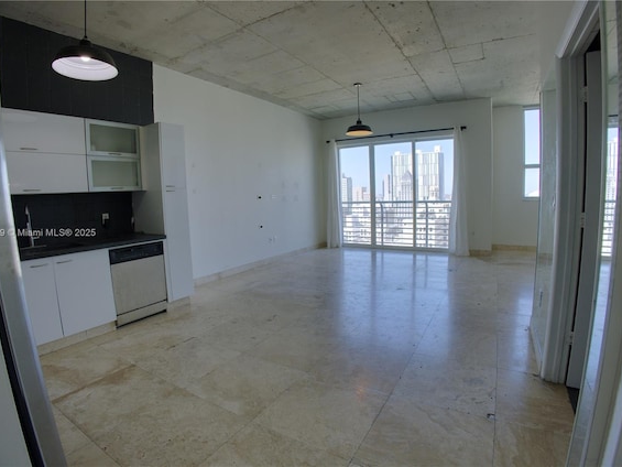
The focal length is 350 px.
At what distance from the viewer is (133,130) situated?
4004 millimetres

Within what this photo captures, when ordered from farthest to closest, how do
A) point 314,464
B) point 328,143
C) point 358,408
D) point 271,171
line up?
1. point 328,143
2. point 271,171
3. point 358,408
4. point 314,464

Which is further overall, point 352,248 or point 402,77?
point 352,248

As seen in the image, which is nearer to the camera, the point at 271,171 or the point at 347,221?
the point at 271,171

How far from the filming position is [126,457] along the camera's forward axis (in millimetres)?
1779

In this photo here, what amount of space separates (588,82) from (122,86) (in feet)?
14.4

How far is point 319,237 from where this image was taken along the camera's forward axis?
8339 millimetres

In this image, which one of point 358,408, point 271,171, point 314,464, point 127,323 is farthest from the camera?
point 271,171

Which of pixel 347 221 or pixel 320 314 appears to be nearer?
pixel 320 314

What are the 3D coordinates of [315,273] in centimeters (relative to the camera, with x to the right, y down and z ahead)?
(7, 65, 568)

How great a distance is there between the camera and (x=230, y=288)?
16.3ft

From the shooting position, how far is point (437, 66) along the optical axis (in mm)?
4805

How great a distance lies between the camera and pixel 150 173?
3987 mm

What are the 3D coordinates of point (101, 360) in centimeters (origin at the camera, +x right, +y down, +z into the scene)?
(-172, 104, 284)

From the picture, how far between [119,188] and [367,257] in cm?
462

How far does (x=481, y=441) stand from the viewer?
1.83 meters

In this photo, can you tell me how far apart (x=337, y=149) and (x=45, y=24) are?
569cm

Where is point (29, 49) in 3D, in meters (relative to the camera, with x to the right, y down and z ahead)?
(-2.68, -1.75, 3.28)

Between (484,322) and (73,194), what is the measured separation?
4447 mm

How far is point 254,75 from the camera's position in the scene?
4901 millimetres

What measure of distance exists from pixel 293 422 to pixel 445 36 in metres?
4.08

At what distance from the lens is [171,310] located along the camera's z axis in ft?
13.4

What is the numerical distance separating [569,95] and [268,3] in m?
2.46
